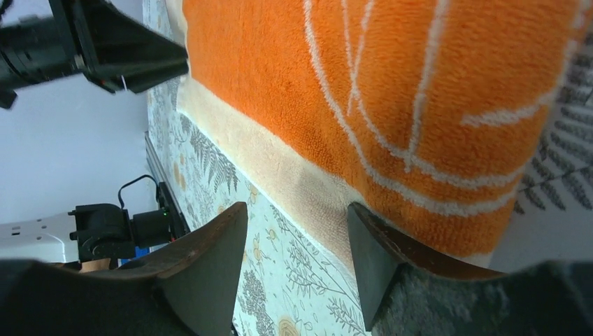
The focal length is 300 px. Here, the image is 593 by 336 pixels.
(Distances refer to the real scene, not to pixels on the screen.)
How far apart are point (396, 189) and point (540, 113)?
0.184 ft

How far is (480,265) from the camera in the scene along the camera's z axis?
10.8 cm

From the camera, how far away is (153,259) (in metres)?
0.08

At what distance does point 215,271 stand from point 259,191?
0.16 metres

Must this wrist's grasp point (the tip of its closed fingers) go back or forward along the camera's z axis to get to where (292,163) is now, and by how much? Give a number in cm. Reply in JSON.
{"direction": "forward", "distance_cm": 4.3}

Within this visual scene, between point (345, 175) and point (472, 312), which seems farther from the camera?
point (345, 175)

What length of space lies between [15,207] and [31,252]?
363 mm

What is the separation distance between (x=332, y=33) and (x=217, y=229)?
0.10 metres

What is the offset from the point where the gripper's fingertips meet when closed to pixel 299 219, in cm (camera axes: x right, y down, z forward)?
(0.1, 1.3, 4.3)

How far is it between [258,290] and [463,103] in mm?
244

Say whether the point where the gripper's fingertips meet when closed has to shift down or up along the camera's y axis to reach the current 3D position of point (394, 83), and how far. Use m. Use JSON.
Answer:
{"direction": "up", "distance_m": 0.052}

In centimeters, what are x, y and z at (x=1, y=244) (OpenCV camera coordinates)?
(-39.7, 9.7, 40.1)

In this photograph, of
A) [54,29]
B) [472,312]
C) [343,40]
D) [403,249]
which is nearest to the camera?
[472,312]

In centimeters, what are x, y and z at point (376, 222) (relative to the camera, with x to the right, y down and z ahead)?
(2.8, 1.9, 11.1)

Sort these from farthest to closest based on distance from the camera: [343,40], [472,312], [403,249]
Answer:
[343,40]
[403,249]
[472,312]

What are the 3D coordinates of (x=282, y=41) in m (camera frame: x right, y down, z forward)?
(-0.010, -0.077, 0.178)

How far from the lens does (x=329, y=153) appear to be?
6.39 inches

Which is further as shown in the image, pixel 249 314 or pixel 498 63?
pixel 249 314

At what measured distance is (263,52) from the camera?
0.647 ft

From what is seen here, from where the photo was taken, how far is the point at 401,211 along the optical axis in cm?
12.8

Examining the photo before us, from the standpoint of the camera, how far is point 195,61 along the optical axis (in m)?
0.31

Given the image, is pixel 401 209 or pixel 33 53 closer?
pixel 401 209

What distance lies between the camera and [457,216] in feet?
0.36

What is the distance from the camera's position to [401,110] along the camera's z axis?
0.12 m

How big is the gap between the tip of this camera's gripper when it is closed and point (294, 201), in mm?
45

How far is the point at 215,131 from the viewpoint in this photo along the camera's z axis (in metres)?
0.29
